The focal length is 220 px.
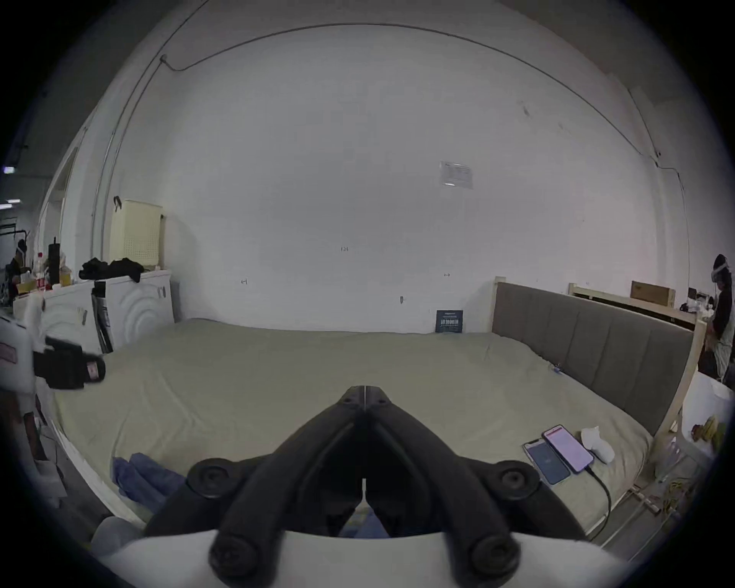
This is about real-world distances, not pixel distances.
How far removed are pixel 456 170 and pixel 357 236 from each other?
0.76 metres

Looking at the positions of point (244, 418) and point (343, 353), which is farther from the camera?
point (343, 353)

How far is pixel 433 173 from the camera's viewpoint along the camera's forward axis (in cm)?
115.0

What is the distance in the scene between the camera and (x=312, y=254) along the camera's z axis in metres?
1.21

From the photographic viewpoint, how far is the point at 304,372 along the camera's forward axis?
0.71 m

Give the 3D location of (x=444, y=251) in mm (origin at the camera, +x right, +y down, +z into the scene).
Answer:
(454, -252, 1216)

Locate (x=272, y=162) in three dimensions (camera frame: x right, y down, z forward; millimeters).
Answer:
(-597, -826, 1122)

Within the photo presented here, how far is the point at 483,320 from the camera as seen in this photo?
4.186ft

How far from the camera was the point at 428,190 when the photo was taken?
1.16 metres

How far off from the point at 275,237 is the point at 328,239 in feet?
1.05

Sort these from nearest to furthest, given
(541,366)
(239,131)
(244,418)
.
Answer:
(244,418) < (541,366) < (239,131)

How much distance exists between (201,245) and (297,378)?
1201 millimetres

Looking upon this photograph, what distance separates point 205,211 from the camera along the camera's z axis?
1.15m

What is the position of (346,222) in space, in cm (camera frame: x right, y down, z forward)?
(-11.8, -40.9, 118.6)

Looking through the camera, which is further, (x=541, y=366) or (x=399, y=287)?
(x=399, y=287)

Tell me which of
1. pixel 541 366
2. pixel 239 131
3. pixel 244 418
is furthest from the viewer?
pixel 239 131

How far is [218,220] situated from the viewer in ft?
3.82

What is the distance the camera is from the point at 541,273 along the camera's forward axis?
4.072 ft

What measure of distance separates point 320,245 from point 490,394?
42.71 inches

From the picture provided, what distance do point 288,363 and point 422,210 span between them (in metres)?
1.06

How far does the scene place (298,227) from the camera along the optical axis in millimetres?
1185

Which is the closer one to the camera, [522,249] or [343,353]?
[343,353]

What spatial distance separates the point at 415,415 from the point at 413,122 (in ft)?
5.08
